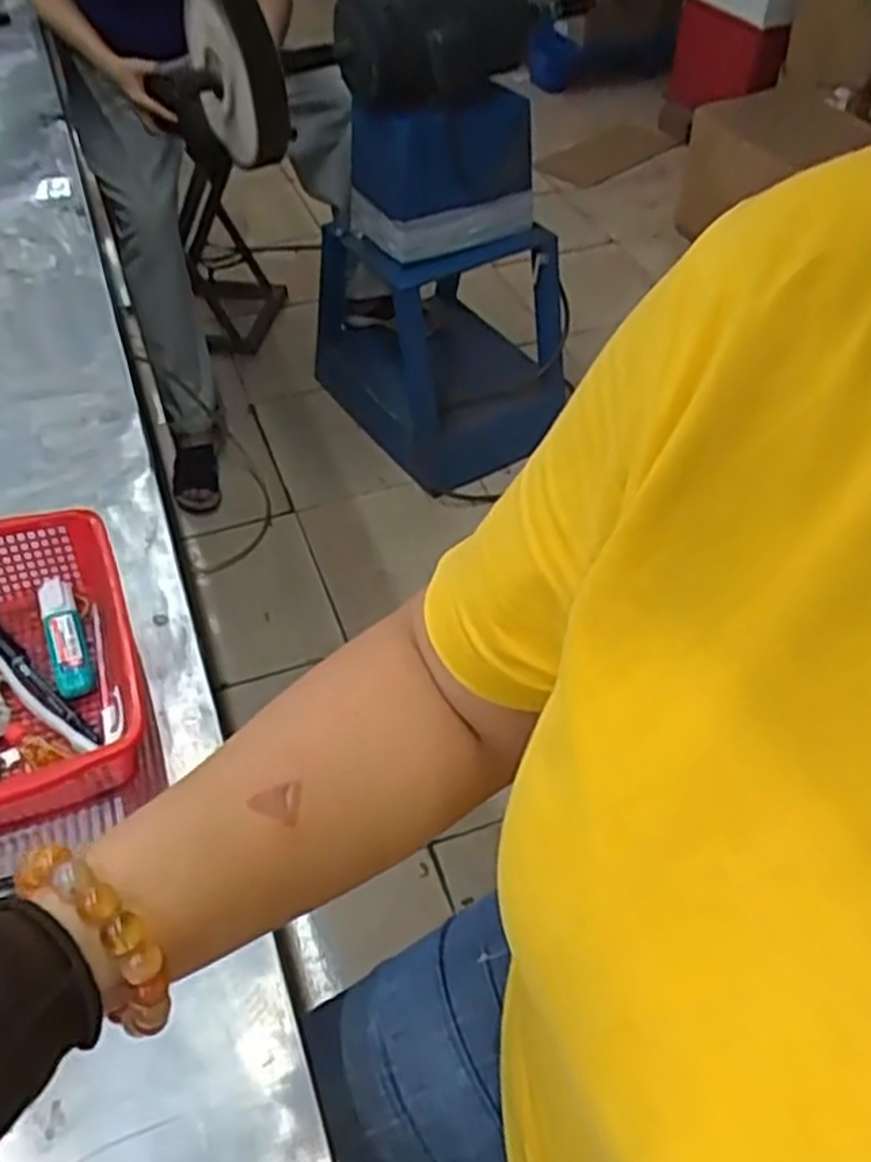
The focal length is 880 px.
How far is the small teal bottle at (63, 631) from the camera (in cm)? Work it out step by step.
Endpoints: (54, 578), (78, 698)
Actual size ≈ 8.6 cm
Size in pixels = √((78 - 54)² + (698 - 578)²) = 122 px
Distance from the camera = focal length × actual size / size in pixels = 880 × 8.6 / 122 = 62.0 cm
